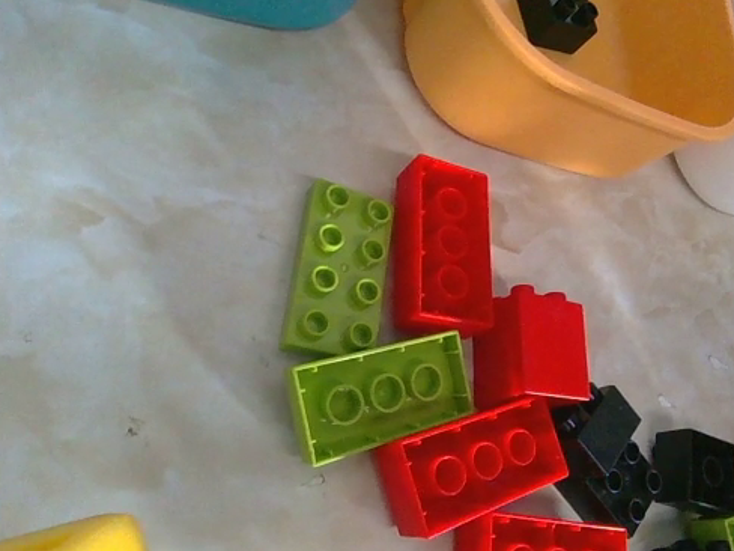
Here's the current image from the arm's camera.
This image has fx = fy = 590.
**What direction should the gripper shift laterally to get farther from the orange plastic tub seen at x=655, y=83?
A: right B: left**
B

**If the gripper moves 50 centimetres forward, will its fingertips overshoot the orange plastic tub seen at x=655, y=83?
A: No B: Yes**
B

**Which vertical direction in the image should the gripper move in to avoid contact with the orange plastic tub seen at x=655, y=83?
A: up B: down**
B

